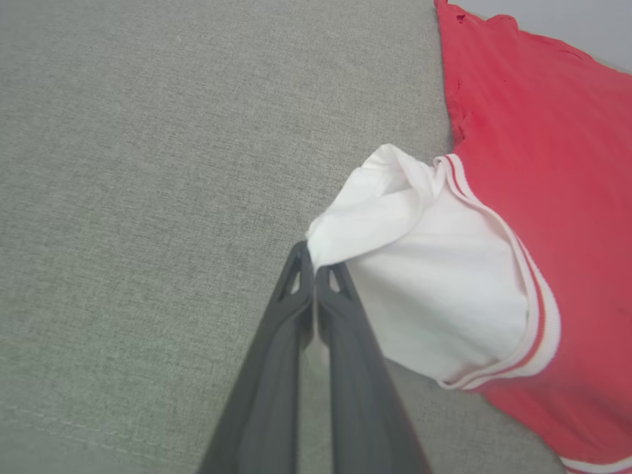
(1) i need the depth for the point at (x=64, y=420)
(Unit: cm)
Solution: about 13.9 centimeters
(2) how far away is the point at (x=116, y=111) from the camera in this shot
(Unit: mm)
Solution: about 202 millimeters
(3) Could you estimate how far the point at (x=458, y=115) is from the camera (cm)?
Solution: about 23.8 centimeters
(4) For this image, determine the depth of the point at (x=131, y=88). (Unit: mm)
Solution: about 213 millimeters
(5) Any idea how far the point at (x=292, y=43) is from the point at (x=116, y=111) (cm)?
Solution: about 14.4 centimeters
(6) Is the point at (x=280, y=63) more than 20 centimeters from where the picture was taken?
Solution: yes
